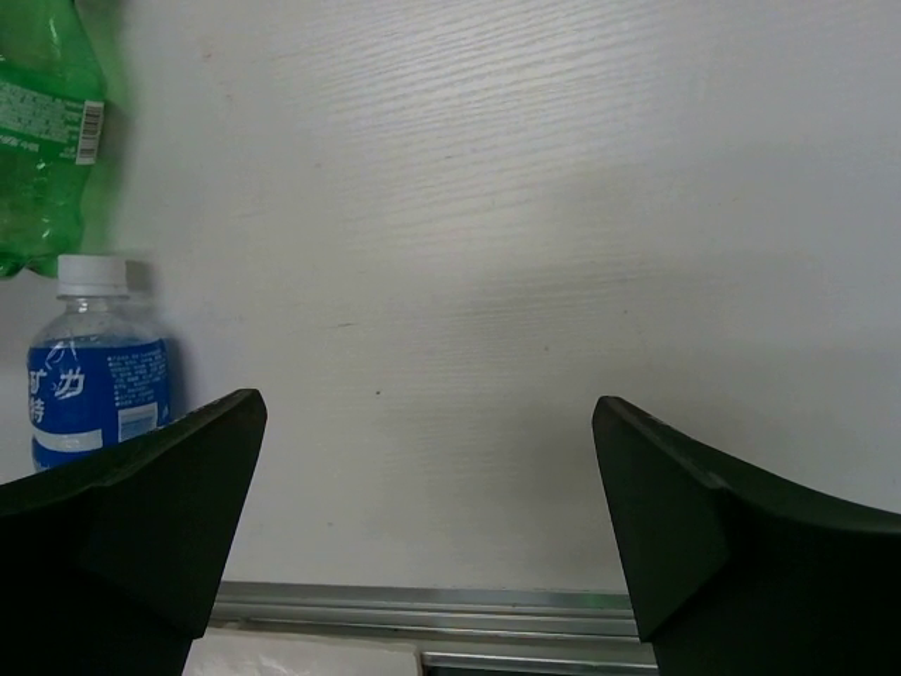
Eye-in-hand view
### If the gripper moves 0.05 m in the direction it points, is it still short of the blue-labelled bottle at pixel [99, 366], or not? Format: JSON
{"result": true}

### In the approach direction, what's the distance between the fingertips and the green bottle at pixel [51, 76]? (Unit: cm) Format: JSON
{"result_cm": 16.9}

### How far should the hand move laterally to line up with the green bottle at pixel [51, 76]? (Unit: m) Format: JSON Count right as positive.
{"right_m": -0.177}

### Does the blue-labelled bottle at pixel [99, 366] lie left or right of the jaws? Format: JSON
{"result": "left"}

